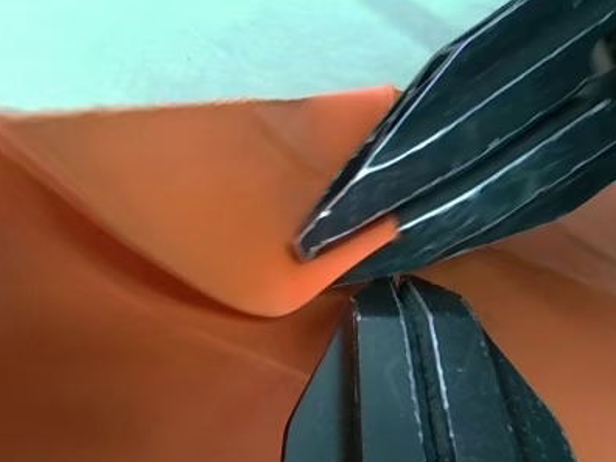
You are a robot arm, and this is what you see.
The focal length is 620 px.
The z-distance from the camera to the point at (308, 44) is 16 cm.
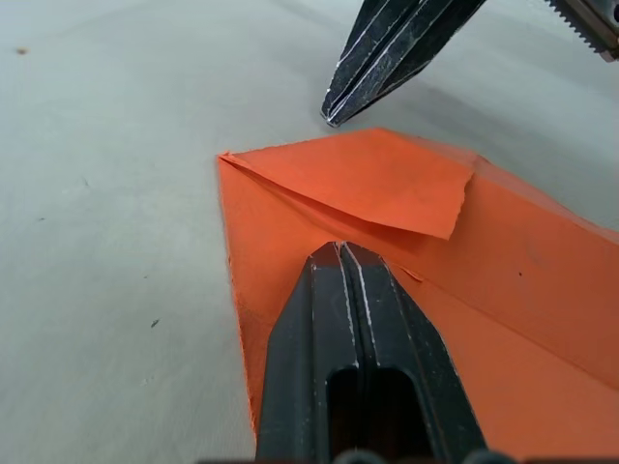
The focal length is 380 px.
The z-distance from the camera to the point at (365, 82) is 13 cm.
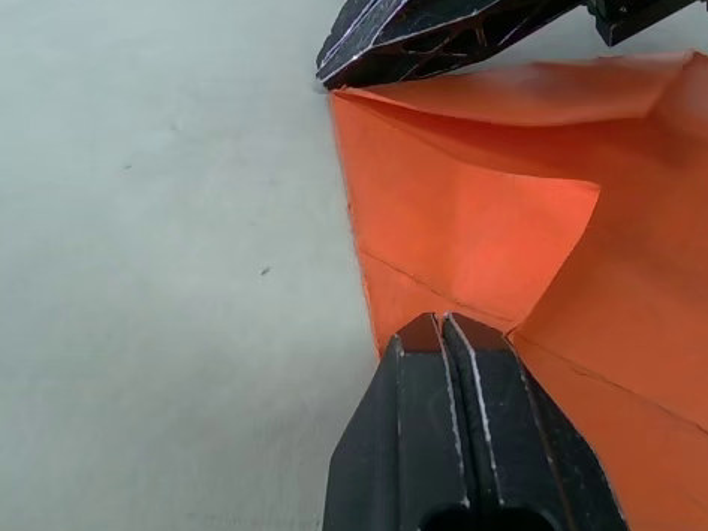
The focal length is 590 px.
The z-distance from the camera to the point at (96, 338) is 11 cm.
